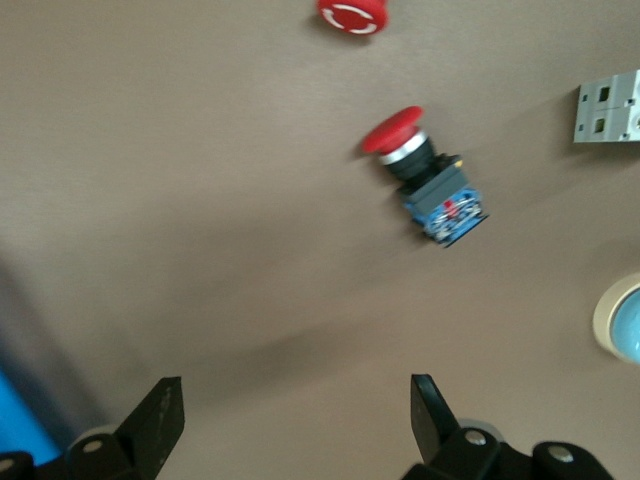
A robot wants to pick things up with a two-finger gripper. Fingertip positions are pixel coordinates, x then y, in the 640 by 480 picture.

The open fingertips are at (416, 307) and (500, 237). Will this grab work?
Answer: No

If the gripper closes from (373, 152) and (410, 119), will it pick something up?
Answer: No

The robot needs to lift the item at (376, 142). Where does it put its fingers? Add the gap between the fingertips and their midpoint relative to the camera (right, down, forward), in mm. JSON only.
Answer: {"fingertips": [[382, 206], [462, 144]], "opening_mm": 61, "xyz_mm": [61, -40, 236]}

